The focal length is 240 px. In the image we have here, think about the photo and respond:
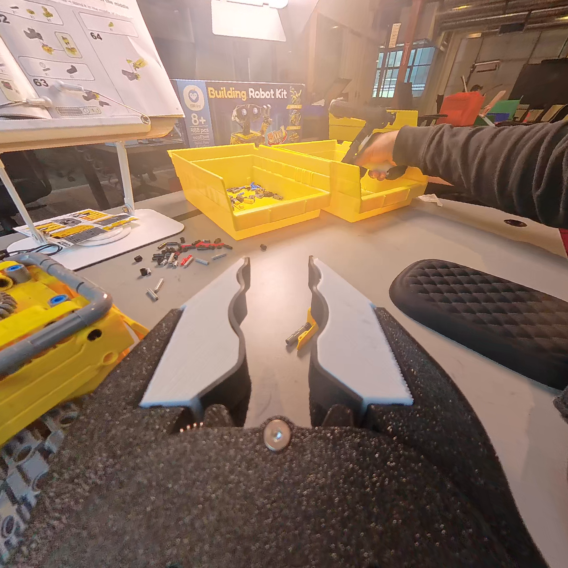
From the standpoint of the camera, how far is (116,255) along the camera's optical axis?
1.185ft

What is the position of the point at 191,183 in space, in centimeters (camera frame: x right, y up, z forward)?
(-18.2, 19.7, 46.9)

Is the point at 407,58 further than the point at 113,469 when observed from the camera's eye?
Yes

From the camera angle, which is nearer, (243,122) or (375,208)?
(375,208)

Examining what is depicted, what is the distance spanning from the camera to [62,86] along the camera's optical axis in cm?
28.3

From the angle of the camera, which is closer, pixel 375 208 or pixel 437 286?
pixel 437 286

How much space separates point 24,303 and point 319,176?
443mm

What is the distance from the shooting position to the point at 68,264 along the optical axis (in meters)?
0.331

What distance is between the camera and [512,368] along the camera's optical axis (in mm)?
207

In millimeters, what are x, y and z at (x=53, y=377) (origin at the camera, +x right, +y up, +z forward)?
(-93, -38, 97)

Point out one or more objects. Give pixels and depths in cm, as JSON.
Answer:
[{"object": "yellow robot model", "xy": [46, 332], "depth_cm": 9.1}, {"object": "stand", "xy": [71, 130], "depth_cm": 28.6}, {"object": "kit box", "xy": [240, 113], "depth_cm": 58.2}, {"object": "grey table", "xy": [353, 245], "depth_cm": 39.0}, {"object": "black pin", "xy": [292, 339], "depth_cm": 22.8}]

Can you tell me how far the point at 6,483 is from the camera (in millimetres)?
86

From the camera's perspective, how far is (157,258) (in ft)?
1.118

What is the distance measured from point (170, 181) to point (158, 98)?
46.5 cm

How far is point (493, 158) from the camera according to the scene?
1.151 ft

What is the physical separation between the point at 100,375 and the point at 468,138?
0.532 metres

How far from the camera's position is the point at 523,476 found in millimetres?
149
